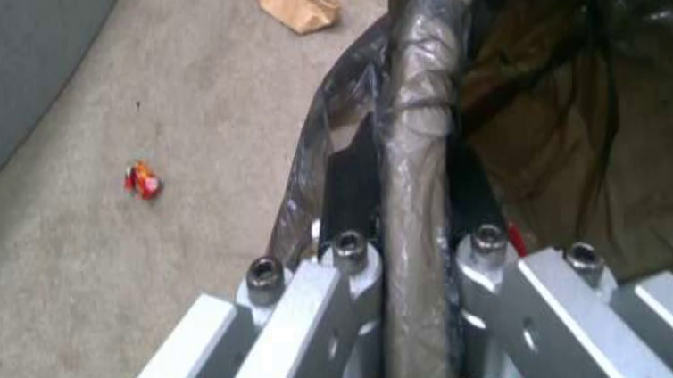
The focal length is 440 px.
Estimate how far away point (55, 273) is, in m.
0.596
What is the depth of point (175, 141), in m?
0.689
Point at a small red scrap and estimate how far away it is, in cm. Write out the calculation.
Location: (142, 180)
Endpoints: (128, 167), (154, 197)
Apparent size = sqrt((154 - 128)**2 + (197 - 167)**2) = 40 px
True size ~ 5.5 cm
Depth = focal length * true size / apparent size = 440 * 5.5 / 40 = 60.5 cm
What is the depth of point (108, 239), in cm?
61.8
